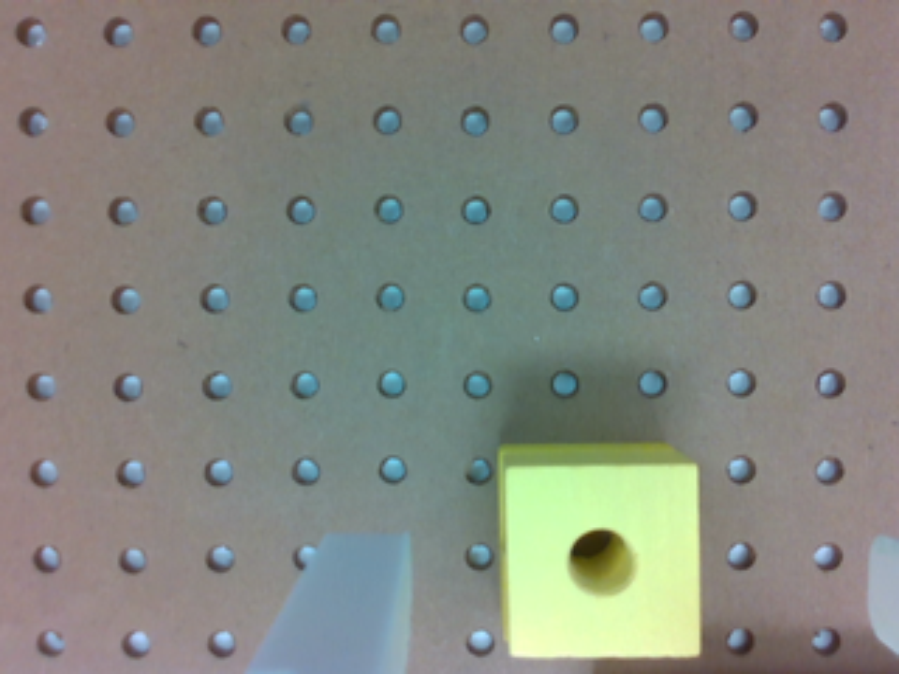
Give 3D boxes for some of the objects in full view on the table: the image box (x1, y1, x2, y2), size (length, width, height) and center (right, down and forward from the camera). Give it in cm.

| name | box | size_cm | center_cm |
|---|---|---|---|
| yellow block with hole | [500, 444, 702, 657] | [5.1, 5.0, 3.1] | [3.8, 5.5, 23.6] |

